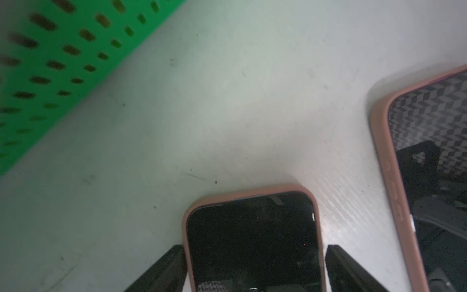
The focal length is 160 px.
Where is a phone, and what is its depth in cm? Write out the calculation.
Pixel: (253, 243)
Edges: (184, 248), (320, 236)
Apparent size = sqrt((320 - 184)**2 + (248 - 236)**2) = 137 px
Physical size ~ 7.7 cm
Depth = focal length * physical size / apparent size = 160 * 7.7 / 137 = 9.0 cm
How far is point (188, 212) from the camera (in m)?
0.09
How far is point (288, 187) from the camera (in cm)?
9.7
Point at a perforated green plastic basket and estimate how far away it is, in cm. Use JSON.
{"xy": [64, 47], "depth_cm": 6.6}
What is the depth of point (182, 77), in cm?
9.5
